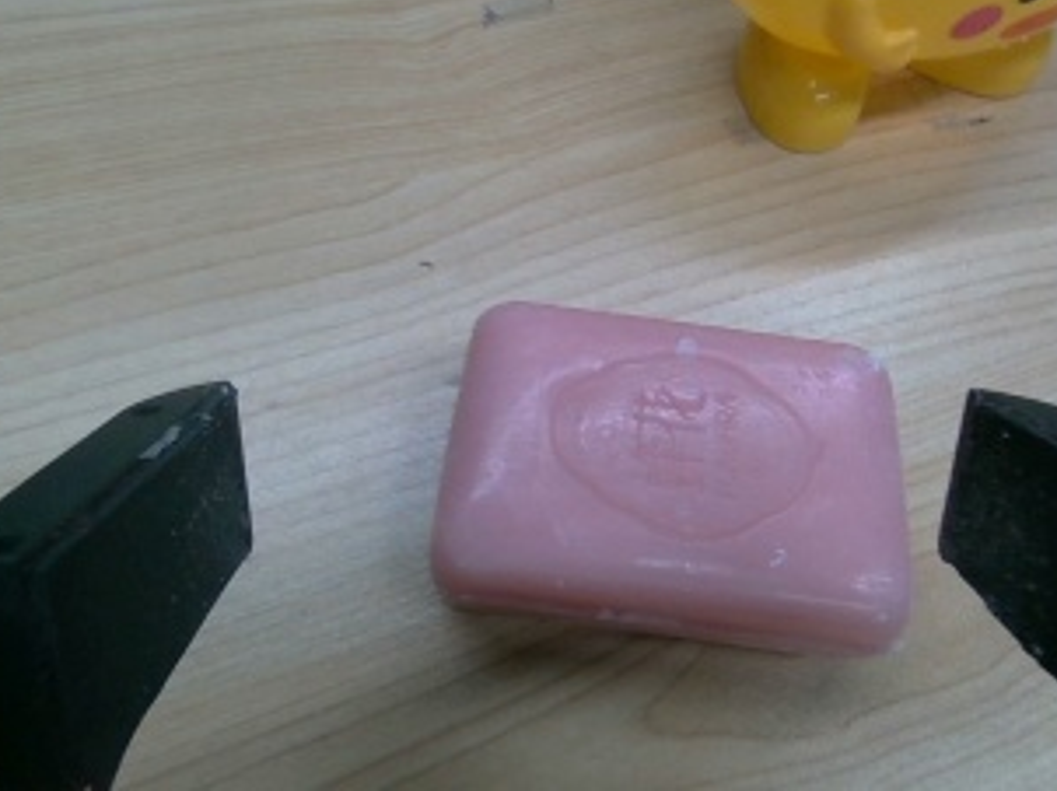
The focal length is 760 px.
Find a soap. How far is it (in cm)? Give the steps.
Pixel: (673, 477)
Endpoints: (448, 446), (905, 511)
Apparent span = sqrt((905 - 448)^2 + (511 - 446)^2) = 462 px
True span: about 7.4 cm
Distance = focal length * true span / apparent span = 760 * 7.4 / 462 = 12.2 cm
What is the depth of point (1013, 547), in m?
0.084
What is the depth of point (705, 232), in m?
0.181
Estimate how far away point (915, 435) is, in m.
0.158
